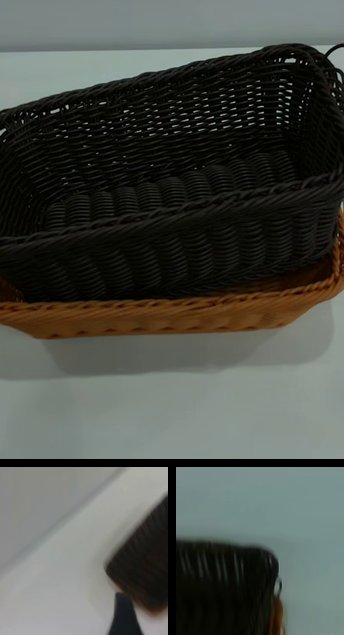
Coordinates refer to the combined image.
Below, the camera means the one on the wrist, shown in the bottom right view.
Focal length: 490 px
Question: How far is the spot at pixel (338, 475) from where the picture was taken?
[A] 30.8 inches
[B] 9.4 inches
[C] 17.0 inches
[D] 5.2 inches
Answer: [A]

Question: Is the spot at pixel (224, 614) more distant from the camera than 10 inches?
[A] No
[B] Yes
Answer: [B]

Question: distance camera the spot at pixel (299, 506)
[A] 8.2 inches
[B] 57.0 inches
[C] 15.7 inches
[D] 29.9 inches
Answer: [D]

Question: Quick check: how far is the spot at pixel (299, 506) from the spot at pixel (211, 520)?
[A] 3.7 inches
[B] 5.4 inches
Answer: [B]

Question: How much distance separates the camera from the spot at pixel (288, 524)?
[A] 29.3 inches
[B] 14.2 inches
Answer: [A]

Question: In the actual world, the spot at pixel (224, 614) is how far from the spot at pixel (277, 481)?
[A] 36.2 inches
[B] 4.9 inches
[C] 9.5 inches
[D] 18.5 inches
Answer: [C]

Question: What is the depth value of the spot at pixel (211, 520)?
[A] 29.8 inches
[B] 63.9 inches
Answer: [A]

